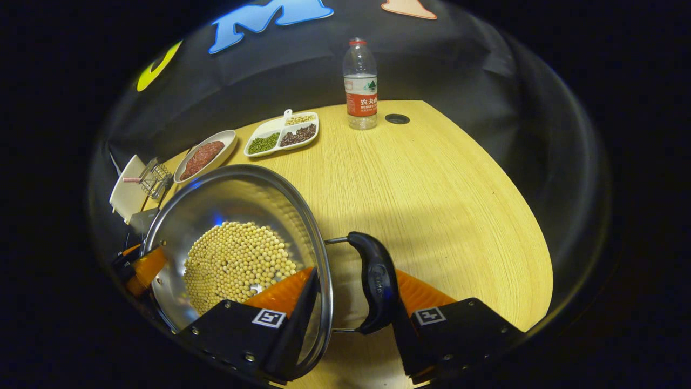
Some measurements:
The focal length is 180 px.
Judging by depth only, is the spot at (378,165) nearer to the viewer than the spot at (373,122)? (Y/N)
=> Y
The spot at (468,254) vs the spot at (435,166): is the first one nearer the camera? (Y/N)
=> Y
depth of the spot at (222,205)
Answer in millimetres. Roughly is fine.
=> 186 mm
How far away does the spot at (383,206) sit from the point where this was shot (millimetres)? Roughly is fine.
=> 198 mm
